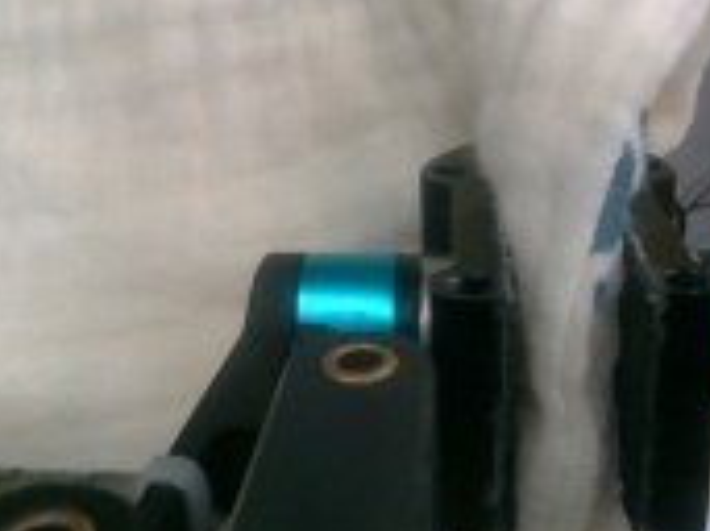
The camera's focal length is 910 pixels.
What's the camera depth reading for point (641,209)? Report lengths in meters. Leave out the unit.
0.084
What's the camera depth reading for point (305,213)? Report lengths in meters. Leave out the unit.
0.145
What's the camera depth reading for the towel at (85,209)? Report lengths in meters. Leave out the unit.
0.149
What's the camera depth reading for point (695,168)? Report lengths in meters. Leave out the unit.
1.810
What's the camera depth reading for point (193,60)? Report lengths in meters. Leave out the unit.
0.140
